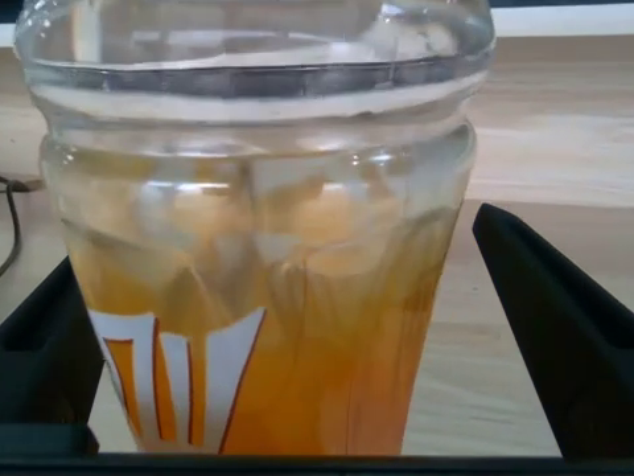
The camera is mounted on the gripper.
(1) Range to the spot at column 592, row 204? Give it in metres.
Solution: Approx. 0.457 metres.
(2) What's the distance between the spot at column 484, row 325 and the spot at column 525, row 173? Give it in metres.
Solution: Approx. 0.226 metres.
(3) Estimate, in the real 3D scene, the distance from the spot at column 592, row 204 to the spot at column 540, row 52. Give it in metres.
Solution: Approx. 0.162 metres.
(4) Along the viewing direction, how far away is the spot at column 632, row 205? Give it in metres.
Solution: Approx. 0.452 metres.
